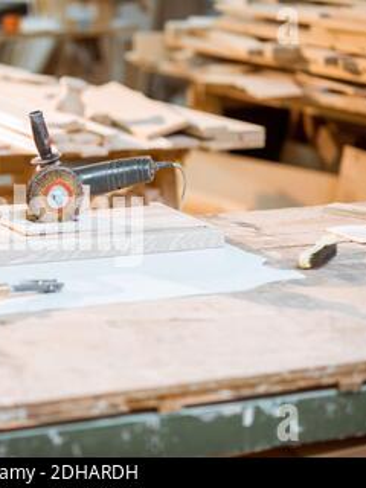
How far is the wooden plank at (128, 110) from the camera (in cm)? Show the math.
Opposite edges: (82, 91), (181, 130)
Actual size: about 39.5 cm
Apparent size = sqrt((181 - 82)^2 + (130 - 91)^2) = 106 px
Focal length: about 1270 px
Depth = focal length * actual size / apparent size = 1270 * 39.5 / 106 = 473.3 cm
